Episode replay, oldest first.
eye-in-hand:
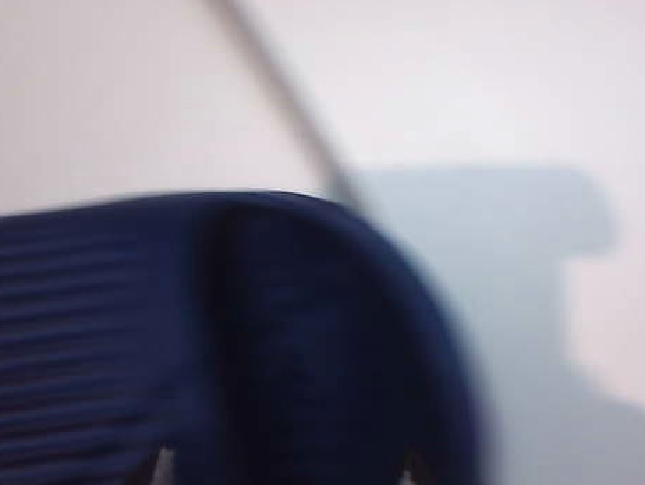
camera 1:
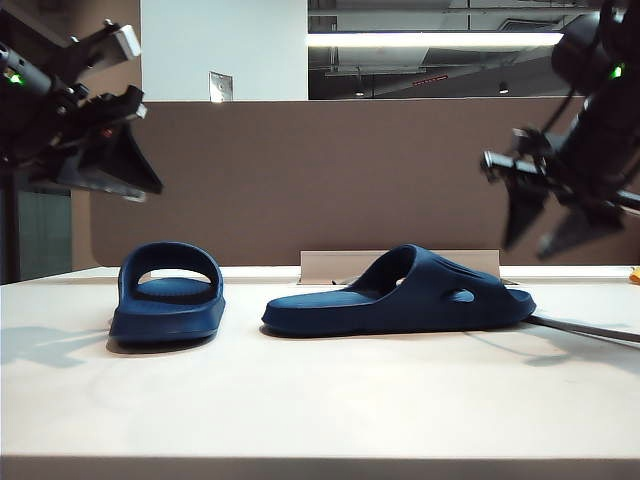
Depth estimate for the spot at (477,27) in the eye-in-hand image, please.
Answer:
About 18.0 centimetres from the camera.
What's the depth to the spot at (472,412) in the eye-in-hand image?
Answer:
Close to 16.5 centimetres.
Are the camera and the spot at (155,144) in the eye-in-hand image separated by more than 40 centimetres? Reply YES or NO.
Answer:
NO.
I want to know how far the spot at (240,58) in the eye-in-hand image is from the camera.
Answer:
Around 20.3 centimetres.
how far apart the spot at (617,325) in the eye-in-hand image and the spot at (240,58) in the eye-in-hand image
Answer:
They're about 13.6 centimetres apart.
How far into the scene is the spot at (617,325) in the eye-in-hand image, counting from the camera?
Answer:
Somewhere near 15.8 centimetres.
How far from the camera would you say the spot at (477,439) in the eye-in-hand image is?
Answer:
16.3 centimetres from the camera.
